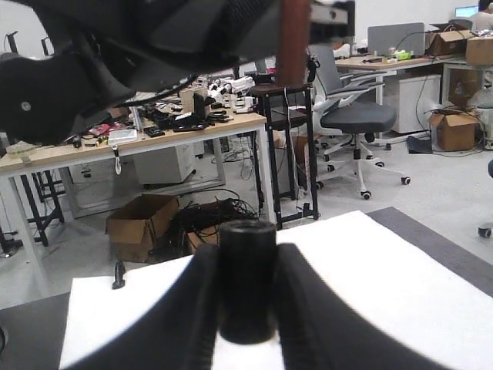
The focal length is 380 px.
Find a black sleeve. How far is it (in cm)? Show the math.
Position in the image: (246, 266)
Opposite edges: (247, 220), (247, 344)
Size in pixels = 344 - 220 = 124 px
Real size ≈ 3.4 cm
Distance from the camera = focal length × real size / size in pixels = 380 × 3.4 / 124 = 10.4 cm
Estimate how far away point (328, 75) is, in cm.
256.5
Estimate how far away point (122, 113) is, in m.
2.085
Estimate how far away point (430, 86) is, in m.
3.468
